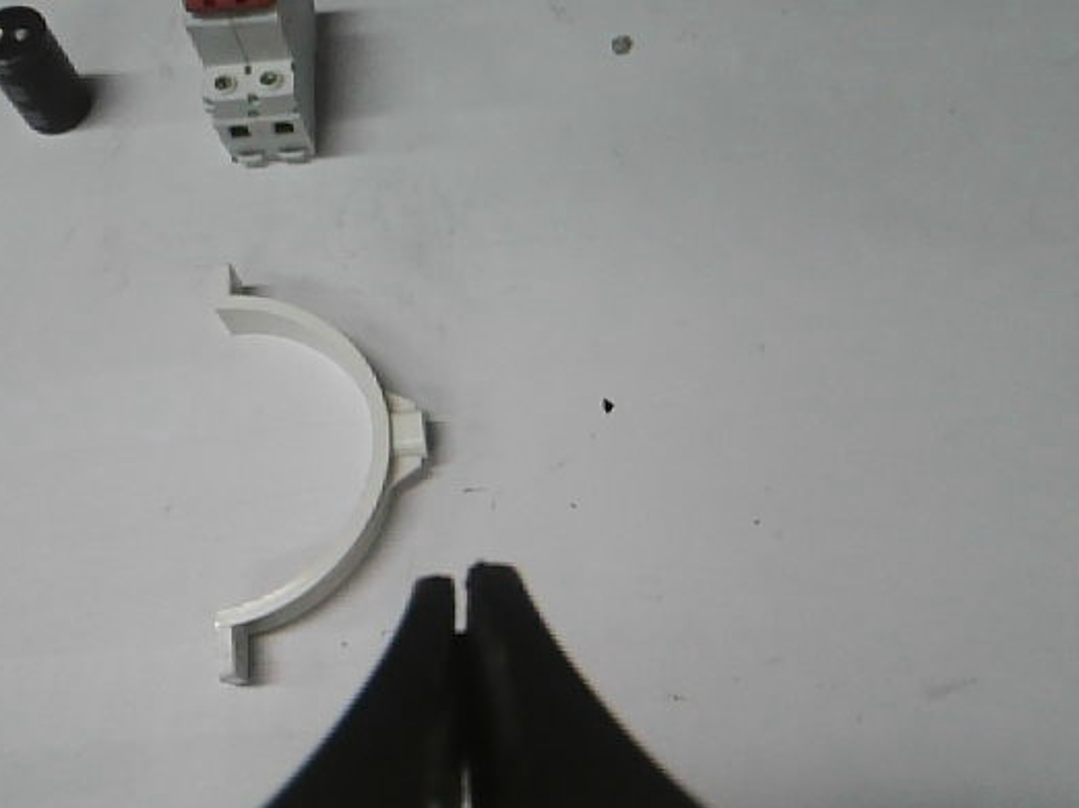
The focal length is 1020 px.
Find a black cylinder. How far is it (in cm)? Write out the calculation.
Pixel: (15, 44)
Opposite edges: (5, 91), (60, 48)
Span in pixels = sqrt((60 - 5)^2 + (91 - 48)^2) = 70 px
Physical span: about 2.8 cm
Depth = focal length * physical span / span in pixels = 1020 * 2.8 / 70 = 40.8 cm
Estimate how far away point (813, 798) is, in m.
0.311
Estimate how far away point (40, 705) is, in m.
0.340
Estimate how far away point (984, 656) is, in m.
0.325
